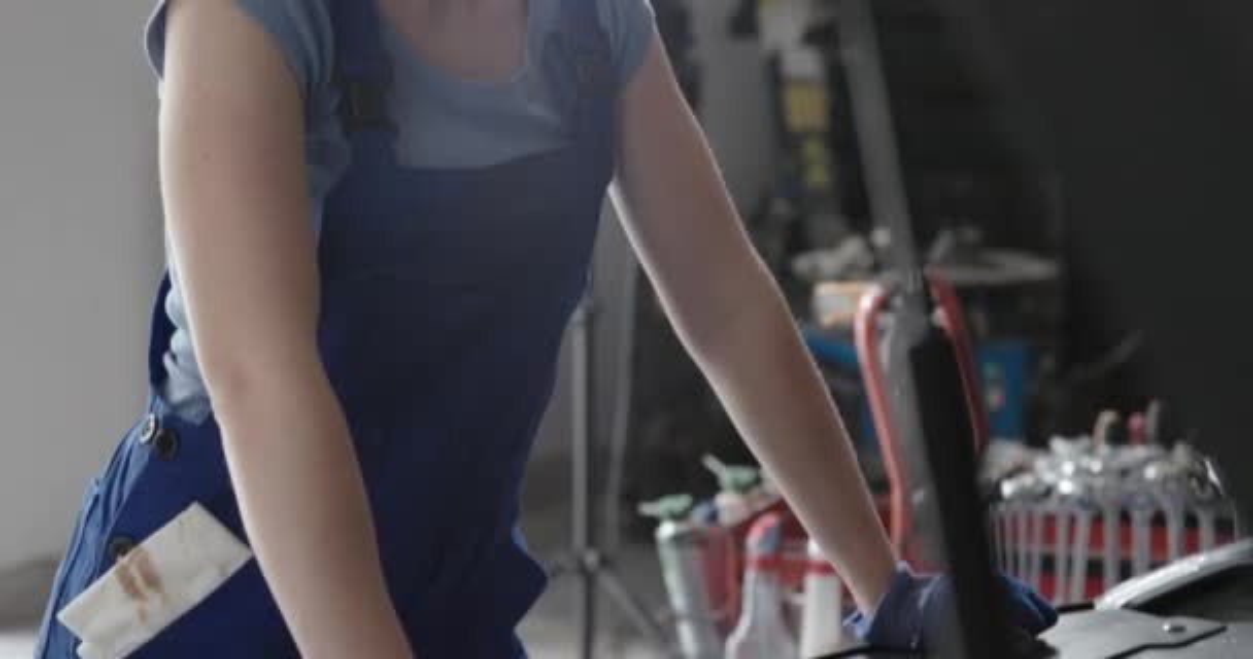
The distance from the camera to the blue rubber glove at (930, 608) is 8.8 feet.
